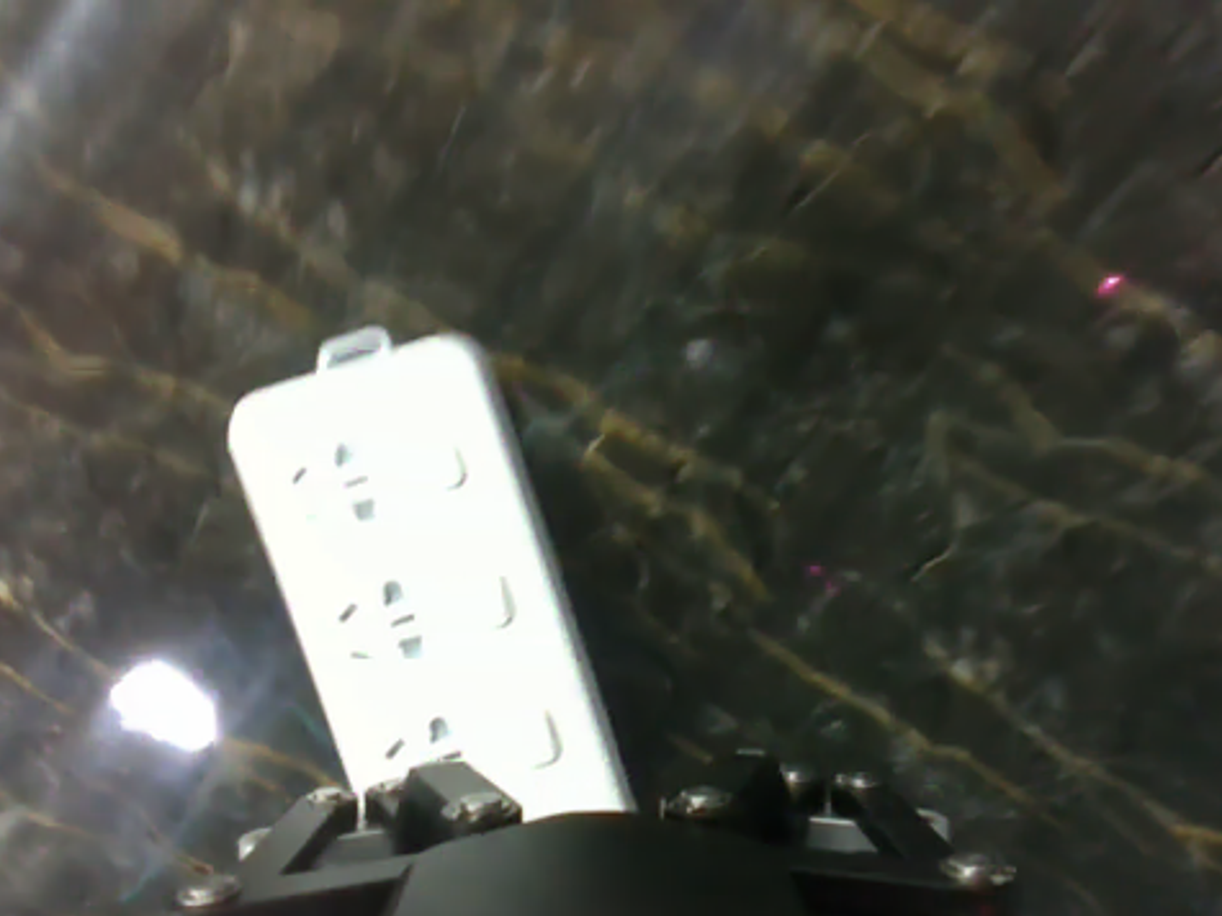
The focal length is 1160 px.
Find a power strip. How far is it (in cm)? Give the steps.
Pixel: (374, 446)
Endpoints: (300, 634), (549, 551)
Apparent size = sqrt((549 - 300)^2 + (634 - 551)^2) = 262 px
Real size: about 7.5 cm
Depth = focal length * real size / apparent size = 1160 * 7.5 / 262 = 33.2 cm
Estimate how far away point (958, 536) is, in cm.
35.0
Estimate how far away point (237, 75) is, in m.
0.348
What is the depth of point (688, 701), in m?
0.358
